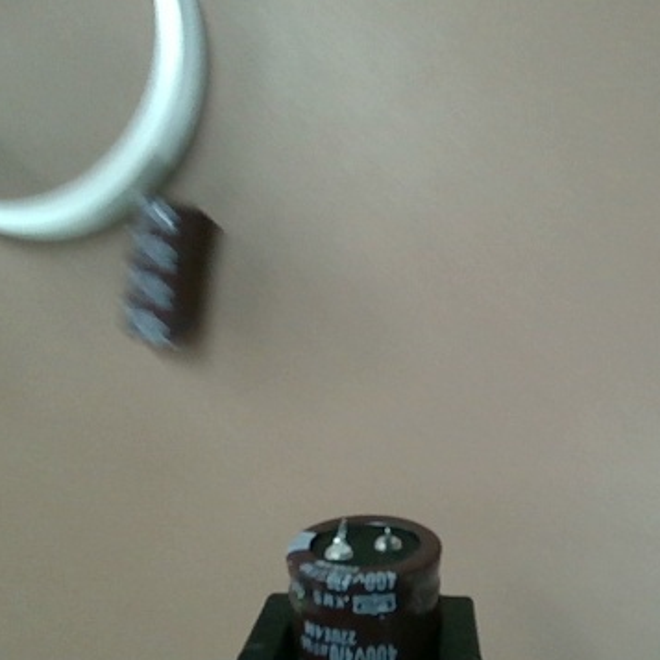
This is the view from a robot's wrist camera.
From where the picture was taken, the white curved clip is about 32 centimeters away.
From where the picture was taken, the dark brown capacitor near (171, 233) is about 31 centimeters away.
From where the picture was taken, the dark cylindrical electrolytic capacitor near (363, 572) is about 13 centimeters away.
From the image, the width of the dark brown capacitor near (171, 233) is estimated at 3 centimeters.
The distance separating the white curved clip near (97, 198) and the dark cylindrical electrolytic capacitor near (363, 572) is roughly 26 centimeters.
